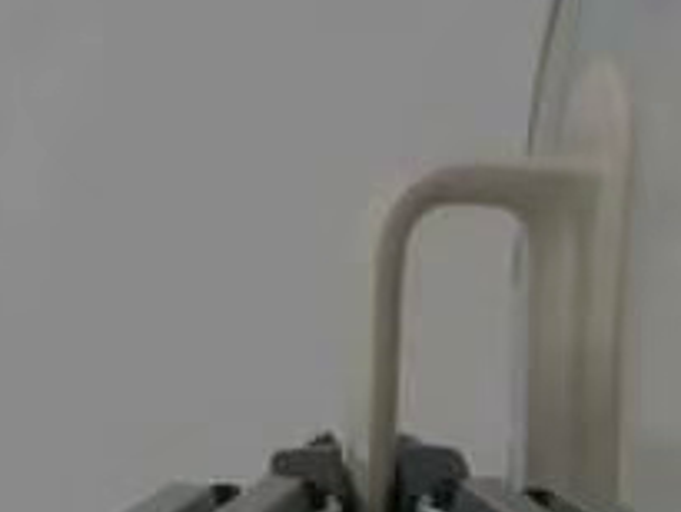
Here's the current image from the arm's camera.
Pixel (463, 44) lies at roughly 55 cm from the camera.
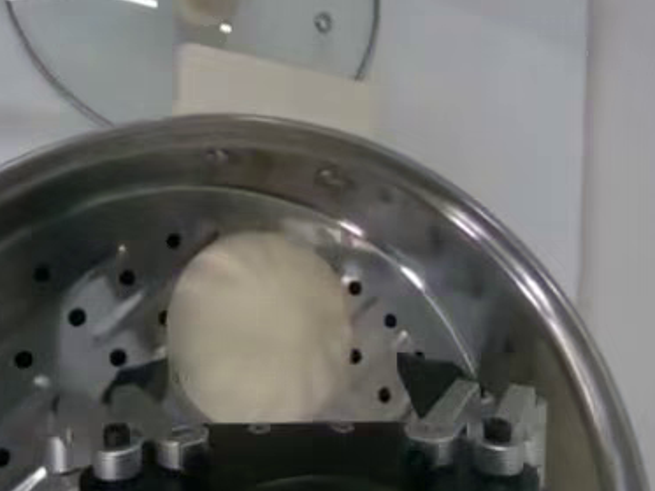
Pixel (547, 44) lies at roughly 51 cm from the camera.
